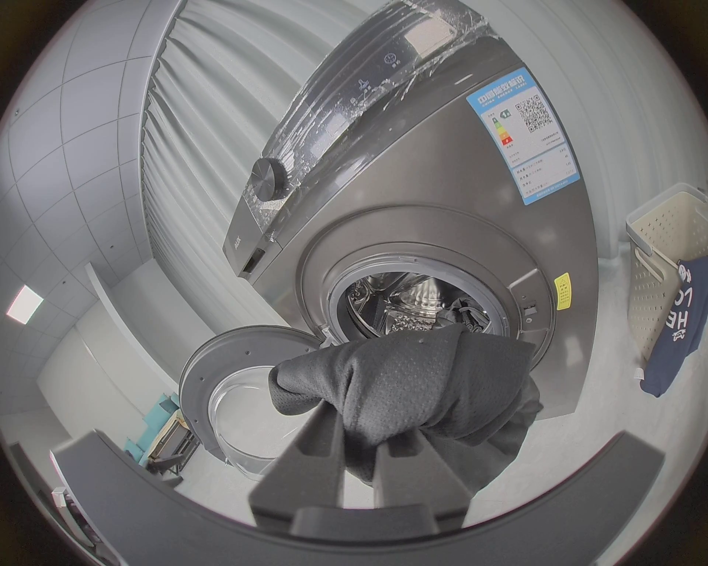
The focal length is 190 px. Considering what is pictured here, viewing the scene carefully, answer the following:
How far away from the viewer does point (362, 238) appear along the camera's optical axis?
246 mm

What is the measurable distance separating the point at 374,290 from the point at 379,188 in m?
0.531

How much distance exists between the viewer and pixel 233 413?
335 millimetres

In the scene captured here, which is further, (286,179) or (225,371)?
(225,371)

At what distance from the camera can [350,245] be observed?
26.1cm

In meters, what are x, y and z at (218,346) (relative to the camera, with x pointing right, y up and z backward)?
(-0.281, -0.130, -0.332)

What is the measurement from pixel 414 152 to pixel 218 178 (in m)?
1.269

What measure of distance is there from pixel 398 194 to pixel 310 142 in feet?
0.365

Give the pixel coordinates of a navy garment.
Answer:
[675, 331]

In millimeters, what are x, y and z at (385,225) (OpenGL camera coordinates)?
(36, 69, -220)

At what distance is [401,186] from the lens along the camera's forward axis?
6.97 inches

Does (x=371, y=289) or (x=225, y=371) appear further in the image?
(x=371, y=289)

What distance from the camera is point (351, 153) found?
172 mm

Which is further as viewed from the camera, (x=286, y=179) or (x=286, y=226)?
(x=286, y=226)

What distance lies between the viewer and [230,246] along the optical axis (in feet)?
1.234

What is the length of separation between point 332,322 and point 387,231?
23.5cm

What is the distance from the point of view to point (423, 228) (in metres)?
0.203

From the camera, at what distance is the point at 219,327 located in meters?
2.587
